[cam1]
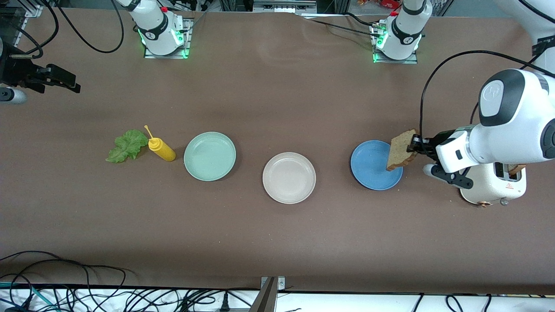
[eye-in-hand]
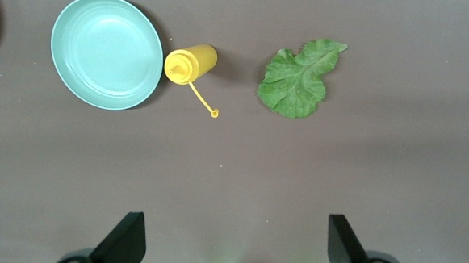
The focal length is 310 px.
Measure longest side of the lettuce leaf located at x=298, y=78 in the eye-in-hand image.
Roughly 14.2 cm

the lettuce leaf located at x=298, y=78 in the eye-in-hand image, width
Roughly 10.1 cm

